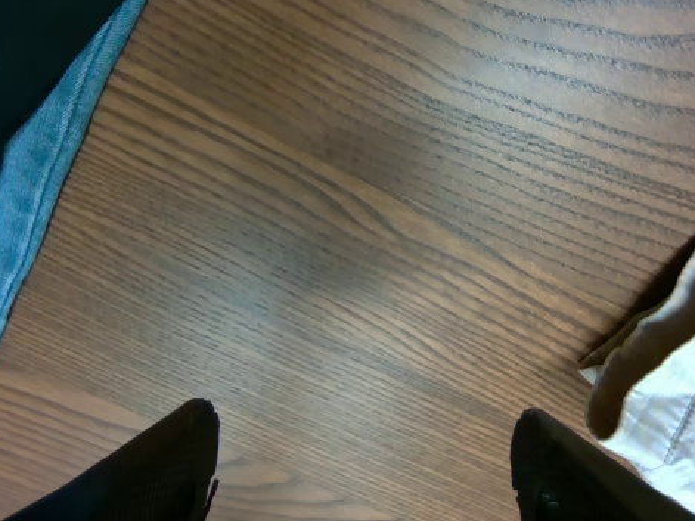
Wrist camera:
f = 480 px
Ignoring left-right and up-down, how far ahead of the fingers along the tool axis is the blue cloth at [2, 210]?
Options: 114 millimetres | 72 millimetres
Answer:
114 millimetres
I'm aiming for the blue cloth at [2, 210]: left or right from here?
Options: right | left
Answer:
left
